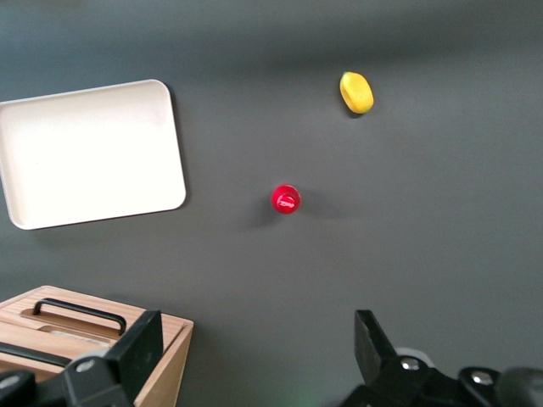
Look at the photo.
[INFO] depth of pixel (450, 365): 28.0 inches
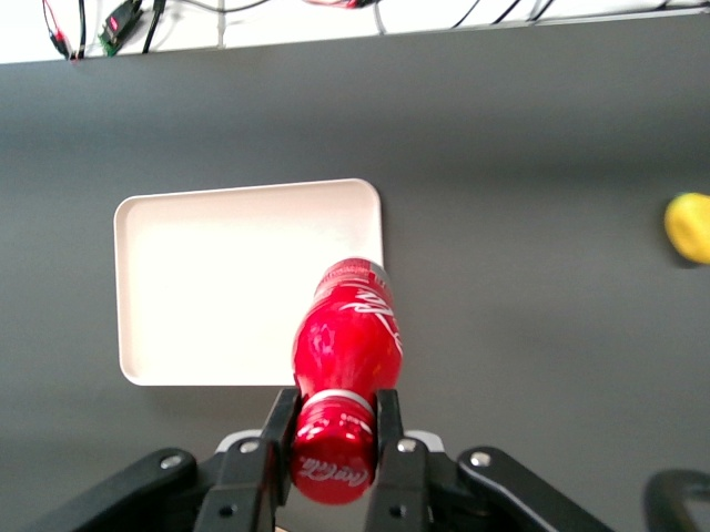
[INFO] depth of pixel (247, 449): 4.3 inches
